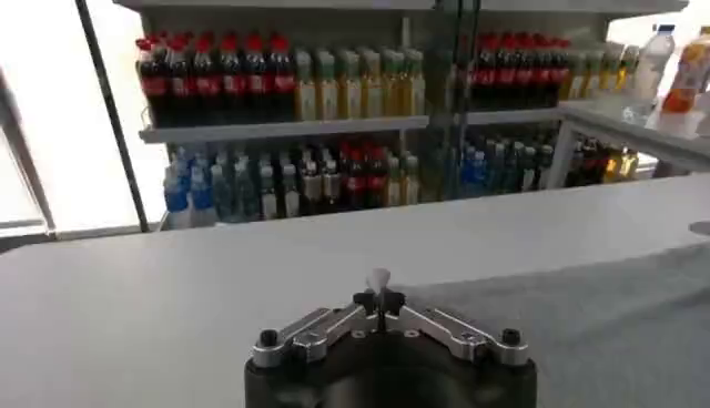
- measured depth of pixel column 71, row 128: 159.8 centimeters
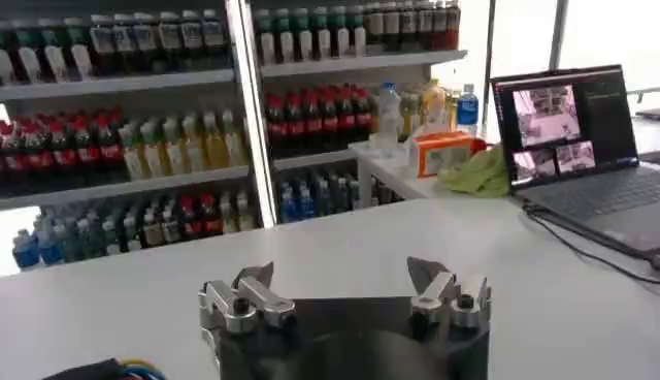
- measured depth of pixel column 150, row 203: 144.1 centimeters
